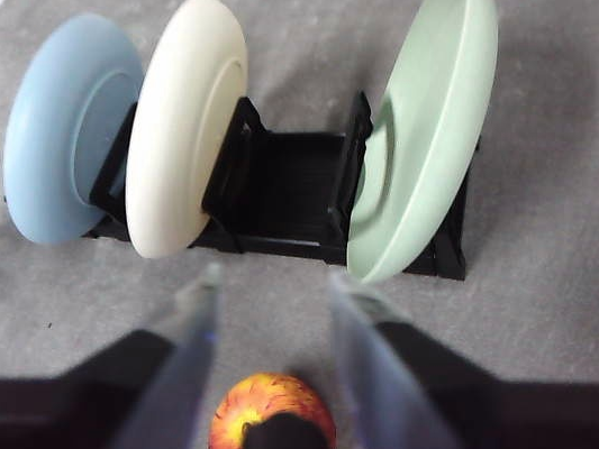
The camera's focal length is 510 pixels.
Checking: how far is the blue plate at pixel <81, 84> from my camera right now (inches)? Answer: Close to 14.8in.
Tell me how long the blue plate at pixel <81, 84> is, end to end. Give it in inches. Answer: Somewhere around 7.1in.
